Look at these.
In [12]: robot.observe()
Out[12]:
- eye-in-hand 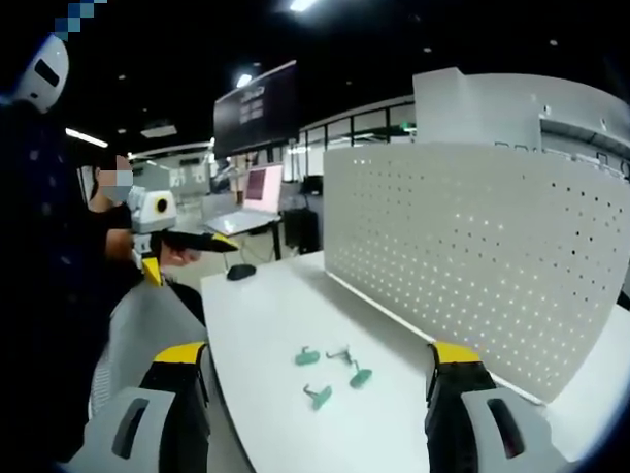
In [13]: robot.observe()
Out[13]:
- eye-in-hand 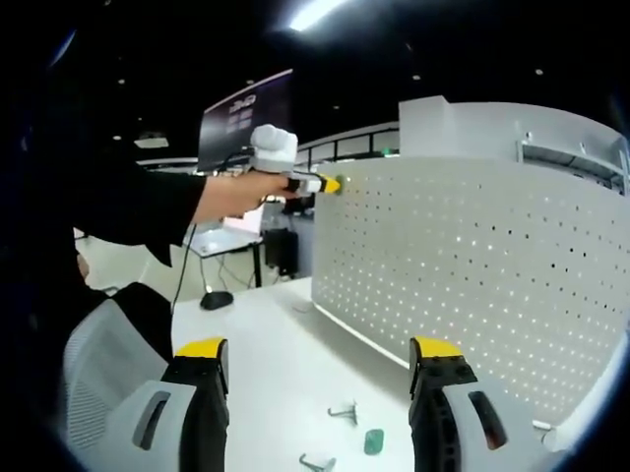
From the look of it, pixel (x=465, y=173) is 22 cm from the camera.
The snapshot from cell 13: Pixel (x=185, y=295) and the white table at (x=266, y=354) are 224 cm apart.
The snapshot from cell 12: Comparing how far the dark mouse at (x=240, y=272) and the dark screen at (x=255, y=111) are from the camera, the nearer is the dark mouse.
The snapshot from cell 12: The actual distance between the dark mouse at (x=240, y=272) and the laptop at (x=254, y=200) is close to 50 cm.
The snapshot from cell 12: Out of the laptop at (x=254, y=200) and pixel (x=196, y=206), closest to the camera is the laptop at (x=254, y=200).
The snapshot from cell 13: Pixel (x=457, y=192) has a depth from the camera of 24 cm.
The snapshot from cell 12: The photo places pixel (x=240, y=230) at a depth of 80 cm.
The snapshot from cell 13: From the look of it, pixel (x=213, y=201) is 27 cm from the camera.
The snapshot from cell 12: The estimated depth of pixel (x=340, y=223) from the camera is 57 cm.
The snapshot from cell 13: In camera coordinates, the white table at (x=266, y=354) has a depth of 36 cm.
